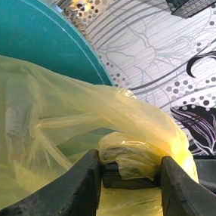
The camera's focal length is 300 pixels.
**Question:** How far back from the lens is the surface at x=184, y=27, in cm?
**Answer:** 77.7 centimetres

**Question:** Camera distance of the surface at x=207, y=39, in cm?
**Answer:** 75.2 centimetres

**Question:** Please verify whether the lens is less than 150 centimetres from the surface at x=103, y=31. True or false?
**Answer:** true

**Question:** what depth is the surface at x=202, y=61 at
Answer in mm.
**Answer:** 768 millimetres

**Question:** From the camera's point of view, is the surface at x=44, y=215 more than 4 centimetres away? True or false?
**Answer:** true

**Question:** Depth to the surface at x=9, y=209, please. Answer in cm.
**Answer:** 7.7 centimetres

